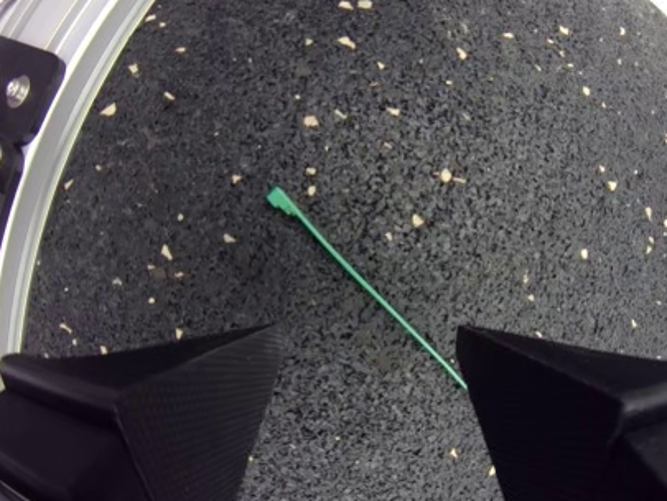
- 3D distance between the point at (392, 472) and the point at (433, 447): 2 cm
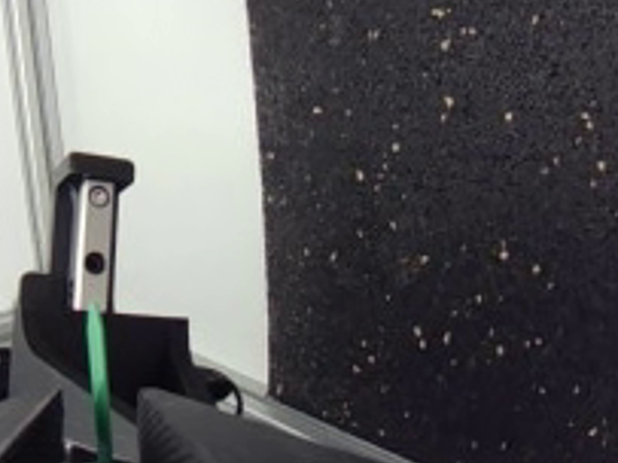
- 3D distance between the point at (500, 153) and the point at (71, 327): 27 cm
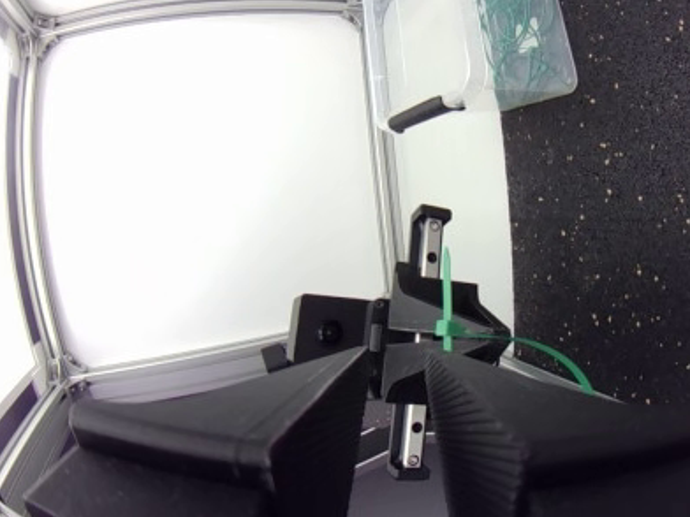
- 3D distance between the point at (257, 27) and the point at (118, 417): 86 cm
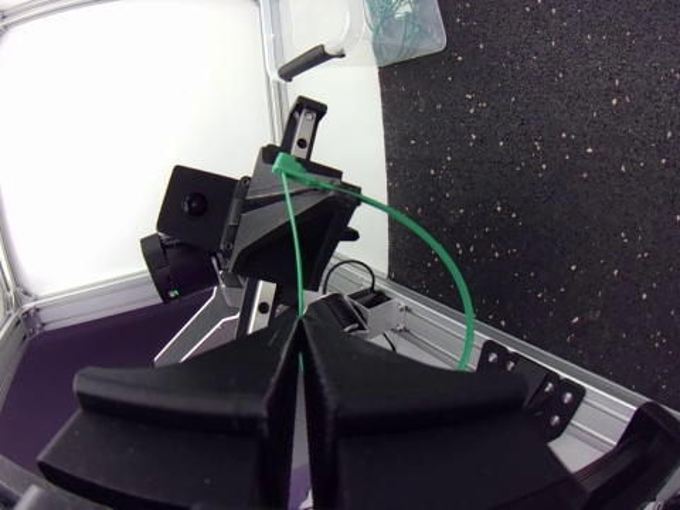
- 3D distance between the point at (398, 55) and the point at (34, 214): 79 cm
